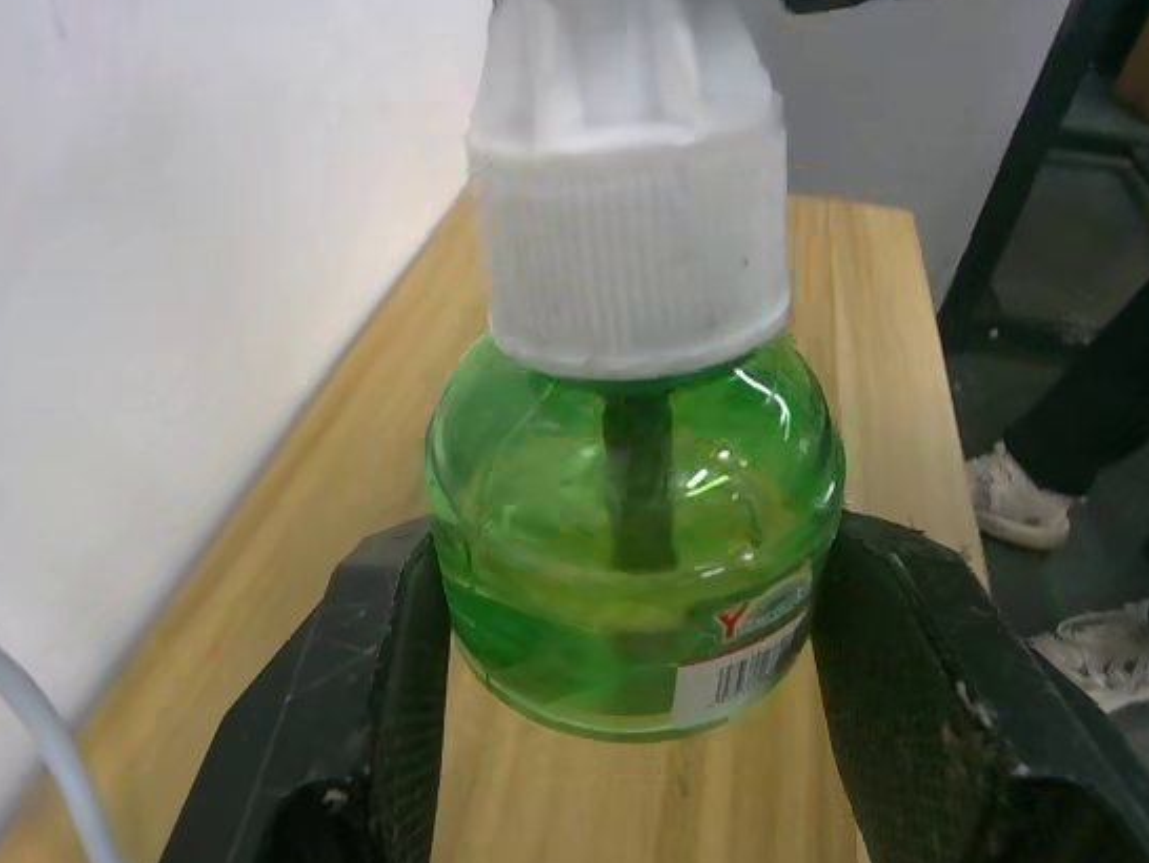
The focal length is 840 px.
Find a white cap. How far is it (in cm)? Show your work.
Location: (628, 129)
Endpoints: (473, 175), (784, 166)
Span in pixels = √((784 − 473)² + (175 − 166)²) = 311 px
True span ≈ 2.3 cm
Depth = focal length × true span / span in pixels = 840 × 2.3 / 311 = 6.2 cm
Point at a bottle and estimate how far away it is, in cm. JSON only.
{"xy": [636, 459], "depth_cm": 7.1}
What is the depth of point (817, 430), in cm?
7.9
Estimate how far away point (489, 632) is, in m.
0.082
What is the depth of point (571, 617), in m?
0.075
